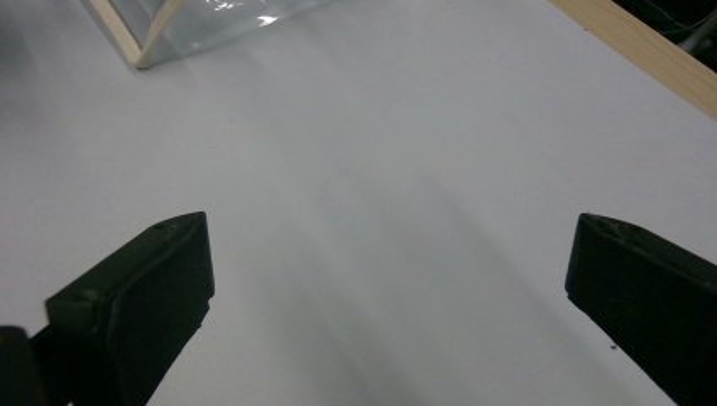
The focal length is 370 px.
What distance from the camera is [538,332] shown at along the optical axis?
0.194 m

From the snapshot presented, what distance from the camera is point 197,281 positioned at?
0.257 feet

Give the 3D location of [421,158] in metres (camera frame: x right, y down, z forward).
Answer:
(0.041, -0.029, 0.238)

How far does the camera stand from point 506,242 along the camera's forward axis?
216 millimetres

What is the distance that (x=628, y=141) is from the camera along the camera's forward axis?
0.854ft

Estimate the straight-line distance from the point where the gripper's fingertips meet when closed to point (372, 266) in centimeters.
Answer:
9.5

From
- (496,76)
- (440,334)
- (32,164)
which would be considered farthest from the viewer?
(496,76)

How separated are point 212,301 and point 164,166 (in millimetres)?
90

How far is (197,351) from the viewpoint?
6.94 inches

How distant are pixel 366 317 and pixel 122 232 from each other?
14.0 cm

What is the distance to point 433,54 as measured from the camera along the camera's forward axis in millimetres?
283

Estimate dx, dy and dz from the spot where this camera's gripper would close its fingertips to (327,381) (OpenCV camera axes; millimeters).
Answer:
(-23, 79, 63)

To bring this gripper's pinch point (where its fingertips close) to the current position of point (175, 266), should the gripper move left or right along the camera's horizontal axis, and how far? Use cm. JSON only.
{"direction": "left", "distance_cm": 4.4}

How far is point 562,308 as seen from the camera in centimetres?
20.1

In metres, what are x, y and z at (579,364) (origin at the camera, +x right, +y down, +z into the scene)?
(0.114, 0.084, 0.189)

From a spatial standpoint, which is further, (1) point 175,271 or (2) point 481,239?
(2) point 481,239

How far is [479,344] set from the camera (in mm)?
189

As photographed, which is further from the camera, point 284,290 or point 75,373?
point 284,290

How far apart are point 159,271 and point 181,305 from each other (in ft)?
0.034

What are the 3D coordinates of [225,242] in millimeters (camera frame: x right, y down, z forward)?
(-73, 22, 202)

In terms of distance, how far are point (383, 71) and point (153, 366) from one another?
24.7cm

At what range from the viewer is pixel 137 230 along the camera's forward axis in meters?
0.200

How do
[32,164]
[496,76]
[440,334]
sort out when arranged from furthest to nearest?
[496,76]
[32,164]
[440,334]

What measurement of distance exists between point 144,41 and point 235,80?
0.076 m

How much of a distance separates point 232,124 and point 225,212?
63 mm

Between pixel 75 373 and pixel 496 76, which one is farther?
pixel 496 76

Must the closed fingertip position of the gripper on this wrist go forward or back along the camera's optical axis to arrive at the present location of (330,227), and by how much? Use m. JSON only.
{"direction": "forward", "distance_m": 0.099}
